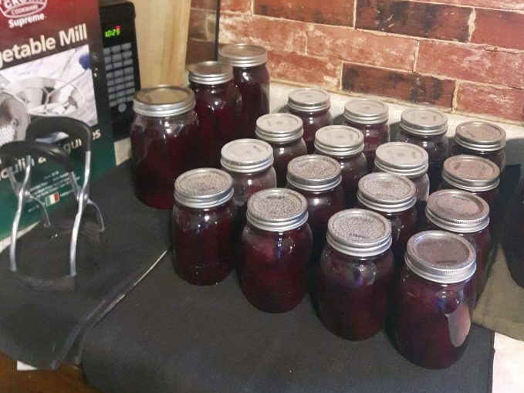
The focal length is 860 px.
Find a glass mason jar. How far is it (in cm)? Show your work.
Position in the image: (434, 299)
Edges: (425, 367), (444, 232)
Apparent span = √((444 - 425)² + (367 - 232)²) = 136 px
True span ≈ 14.6 cm
Distance = focal length · true span / apparent span = 860 · 14.6 / 136 = 92.3 cm
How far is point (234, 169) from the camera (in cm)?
106.3
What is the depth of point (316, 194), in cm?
104.3
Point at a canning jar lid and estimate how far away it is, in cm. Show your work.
Position in the image: (440, 257)
Edges: (405, 249), (474, 265)
Apparent span = √((474 - 405)² + (265 - 249)²) = 71 px
True span ≈ 7.7 cm
Distance = focal length · true span / apparent span = 860 · 7.7 / 71 = 93.3 cm
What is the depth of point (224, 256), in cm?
104.6
